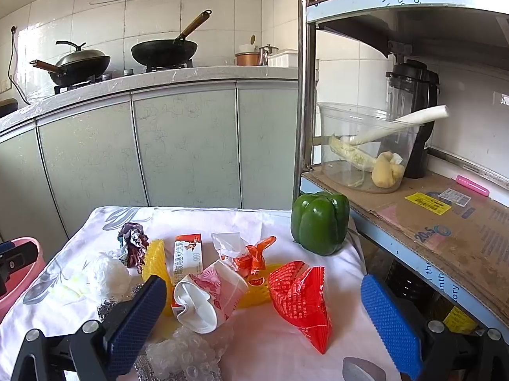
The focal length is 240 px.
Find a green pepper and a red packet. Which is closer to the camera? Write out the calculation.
Green pepper: pixel (320, 216), depth ≈ 31.5 cm
Red packet: pixel (296, 287), depth ≈ 21.1 cm
Comparison: 21.1 < 31.5
Closer: red packet
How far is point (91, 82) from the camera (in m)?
0.743
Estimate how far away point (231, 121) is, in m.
0.892
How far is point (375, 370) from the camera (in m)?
0.173
